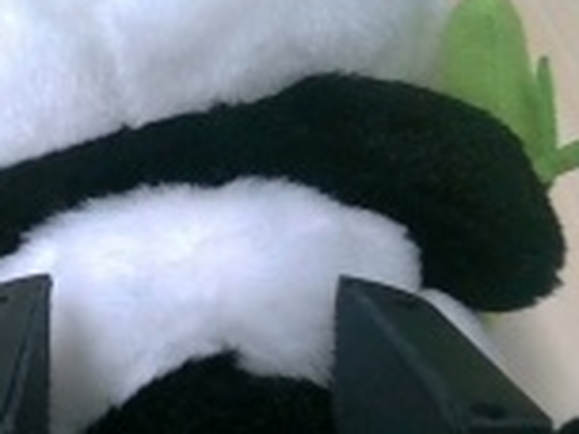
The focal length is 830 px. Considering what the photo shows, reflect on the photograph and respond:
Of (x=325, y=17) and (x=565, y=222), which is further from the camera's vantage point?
(x=565, y=222)

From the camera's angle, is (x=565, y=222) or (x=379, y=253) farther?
(x=565, y=222)

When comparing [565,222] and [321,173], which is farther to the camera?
[565,222]

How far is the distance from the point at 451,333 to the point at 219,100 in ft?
0.234

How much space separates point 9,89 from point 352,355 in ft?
0.273

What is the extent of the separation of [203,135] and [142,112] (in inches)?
0.47

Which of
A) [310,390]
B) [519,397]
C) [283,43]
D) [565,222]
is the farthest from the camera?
[565,222]

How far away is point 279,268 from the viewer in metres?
0.133

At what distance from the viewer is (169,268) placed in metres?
0.131

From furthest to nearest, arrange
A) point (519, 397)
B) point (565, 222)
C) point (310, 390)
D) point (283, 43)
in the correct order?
1. point (565, 222)
2. point (283, 43)
3. point (310, 390)
4. point (519, 397)

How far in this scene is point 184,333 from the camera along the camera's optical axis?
5.04 inches

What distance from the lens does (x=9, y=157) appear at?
0.146 metres

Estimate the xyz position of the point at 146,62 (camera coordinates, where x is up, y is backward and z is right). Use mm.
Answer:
(27, -144, -25)

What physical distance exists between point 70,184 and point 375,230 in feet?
0.170

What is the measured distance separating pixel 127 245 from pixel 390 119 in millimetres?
48

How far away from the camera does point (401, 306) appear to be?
0.098 m

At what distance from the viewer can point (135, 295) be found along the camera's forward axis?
5.08 inches

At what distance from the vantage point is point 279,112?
147 mm

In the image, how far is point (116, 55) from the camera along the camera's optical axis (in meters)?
0.144

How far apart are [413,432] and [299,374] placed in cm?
4.9

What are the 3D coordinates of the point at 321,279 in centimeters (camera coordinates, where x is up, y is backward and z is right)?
(-1.0, -13.4, 0.5)

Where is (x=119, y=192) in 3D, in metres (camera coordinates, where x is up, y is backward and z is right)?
(0.004, -0.140, -0.029)

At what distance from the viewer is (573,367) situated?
9.98 inches
